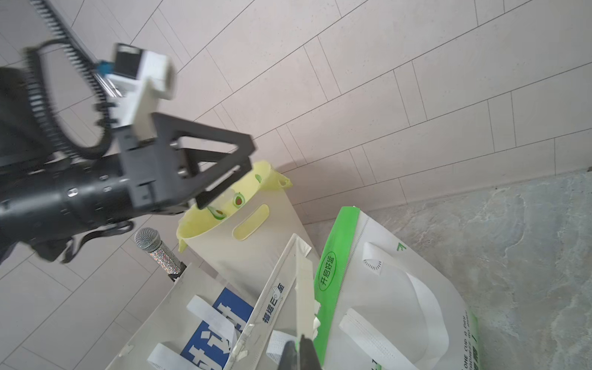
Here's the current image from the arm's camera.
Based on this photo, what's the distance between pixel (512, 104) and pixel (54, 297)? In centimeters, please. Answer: Around 116.1 centimetres.
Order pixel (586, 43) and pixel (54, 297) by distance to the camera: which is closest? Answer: Pixel (586, 43).
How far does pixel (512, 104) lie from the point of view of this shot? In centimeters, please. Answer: Around 52.7 centimetres.
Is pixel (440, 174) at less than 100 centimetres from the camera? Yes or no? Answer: Yes.
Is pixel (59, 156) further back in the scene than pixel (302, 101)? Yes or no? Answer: No.
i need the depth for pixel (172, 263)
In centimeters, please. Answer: Around 60.3 centimetres.
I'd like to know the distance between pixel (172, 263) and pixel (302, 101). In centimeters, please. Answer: Around 49.6 centimetres.
